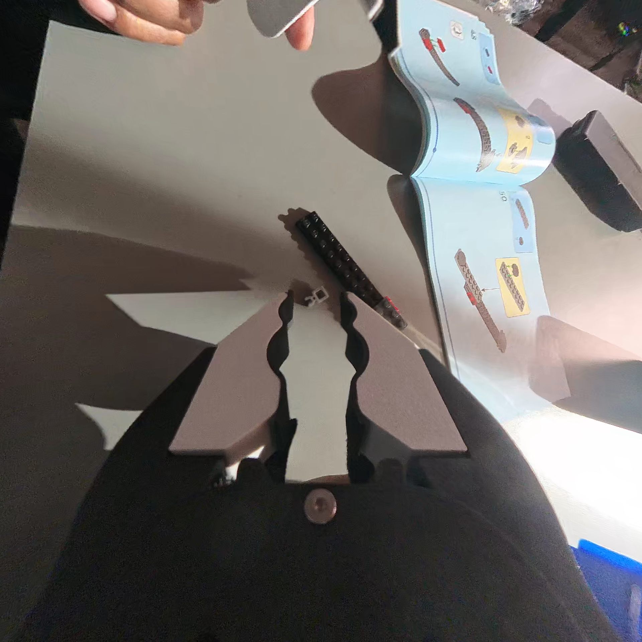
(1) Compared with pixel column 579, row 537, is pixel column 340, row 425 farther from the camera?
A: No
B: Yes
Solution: A: No
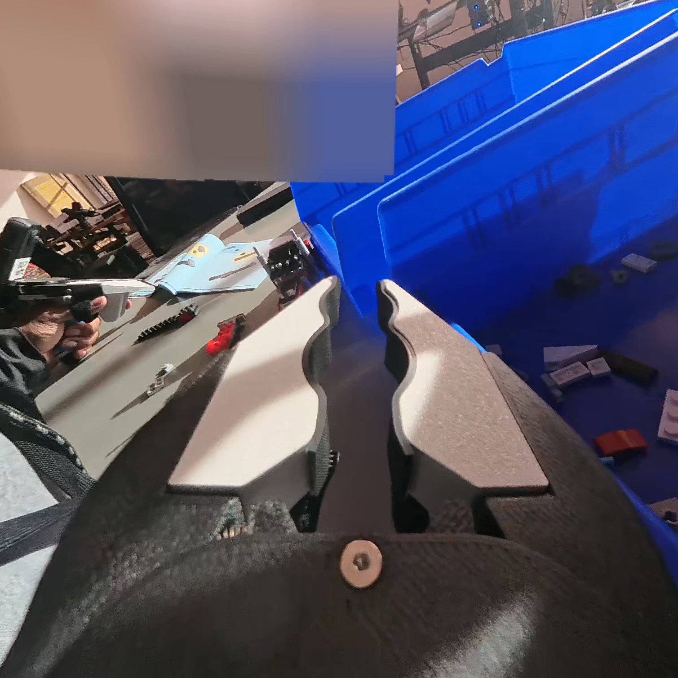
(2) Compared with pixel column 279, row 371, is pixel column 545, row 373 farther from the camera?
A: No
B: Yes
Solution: B: Yes
